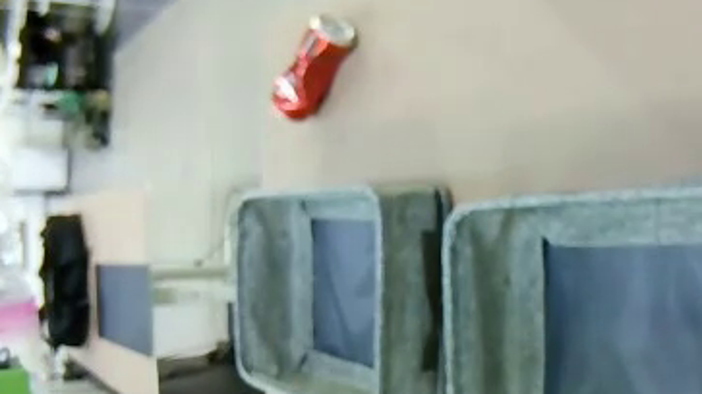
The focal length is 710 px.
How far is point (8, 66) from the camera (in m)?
4.586
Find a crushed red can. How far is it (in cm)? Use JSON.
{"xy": [300, 87], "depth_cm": 78.1}
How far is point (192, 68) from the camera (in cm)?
353.9
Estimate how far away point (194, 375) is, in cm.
224.3
